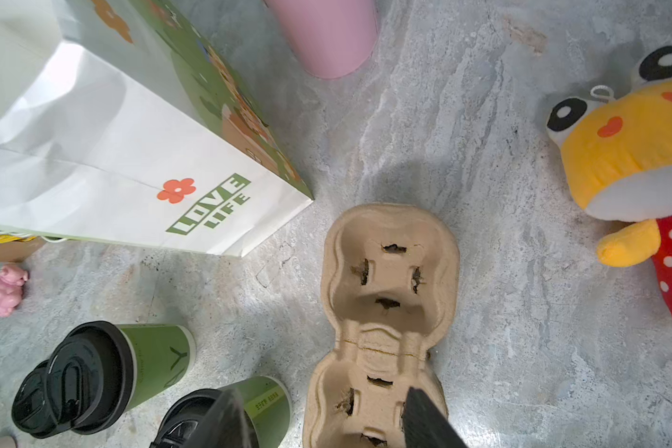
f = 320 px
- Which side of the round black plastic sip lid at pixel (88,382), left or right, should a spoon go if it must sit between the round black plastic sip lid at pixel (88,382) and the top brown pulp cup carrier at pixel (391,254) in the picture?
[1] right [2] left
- [1] right
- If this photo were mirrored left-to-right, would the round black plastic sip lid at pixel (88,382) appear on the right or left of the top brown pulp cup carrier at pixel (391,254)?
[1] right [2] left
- [1] right
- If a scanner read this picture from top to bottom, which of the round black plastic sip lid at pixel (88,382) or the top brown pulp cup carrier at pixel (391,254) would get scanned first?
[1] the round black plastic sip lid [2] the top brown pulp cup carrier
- [2] the top brown pulp cup carrier
